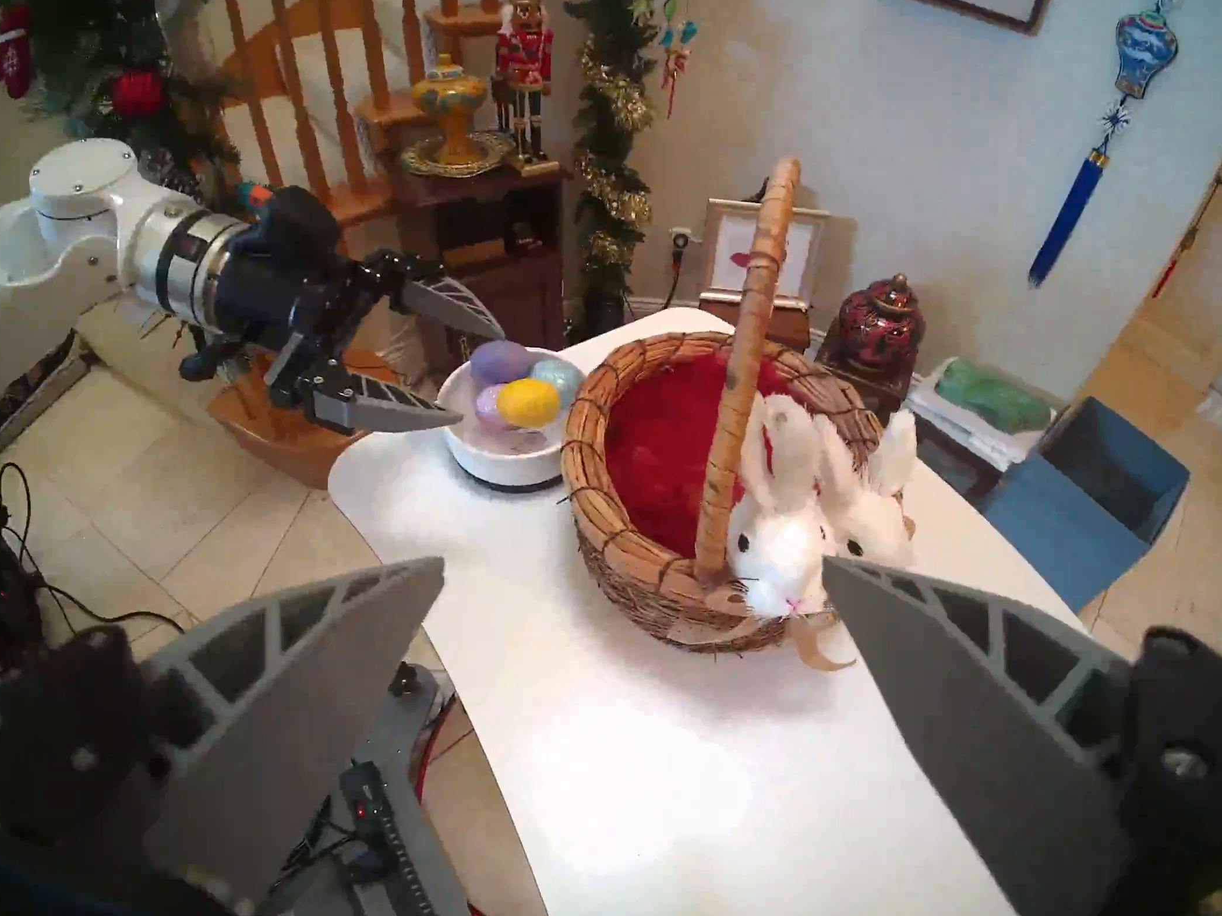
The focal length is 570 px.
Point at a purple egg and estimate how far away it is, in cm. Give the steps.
Position in the image: (496, 363)
Edges: (470, 368), (537, 354)
Span in the image = sqrt((537 - 470)**2 + (368 - 354)**2) = 68 px
True span ~ 6.1 cm
Depth = focal length * true span / span in the image = 570 * 6.1 / 68 = 51.1 cm
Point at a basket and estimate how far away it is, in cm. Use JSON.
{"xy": [677, 600], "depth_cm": 30.6}
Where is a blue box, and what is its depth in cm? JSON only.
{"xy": [1118, 487], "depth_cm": 134.6}
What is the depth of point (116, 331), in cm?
154.4
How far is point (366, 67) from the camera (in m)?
1.172
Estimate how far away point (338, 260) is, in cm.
33.5
